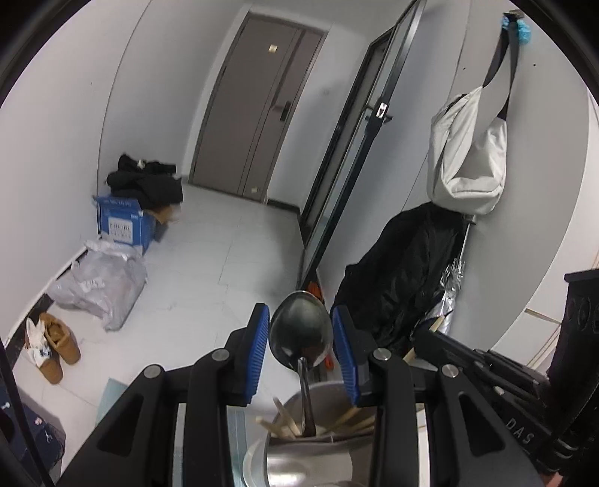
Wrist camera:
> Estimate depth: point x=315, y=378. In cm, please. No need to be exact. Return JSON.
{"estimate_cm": 79}
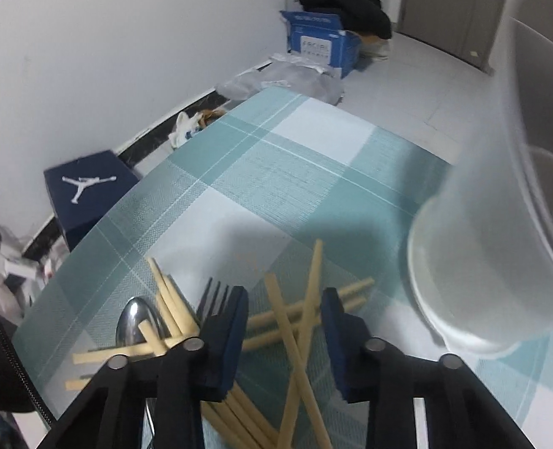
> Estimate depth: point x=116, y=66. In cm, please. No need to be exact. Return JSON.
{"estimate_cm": 55}
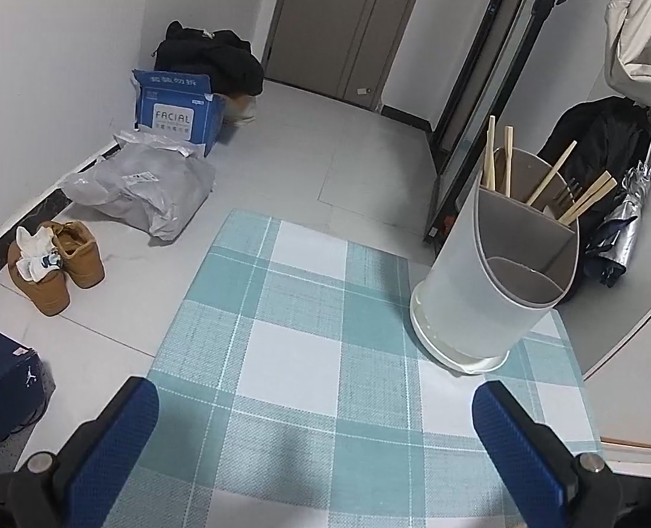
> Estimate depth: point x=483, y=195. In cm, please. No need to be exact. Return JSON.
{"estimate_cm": 26}
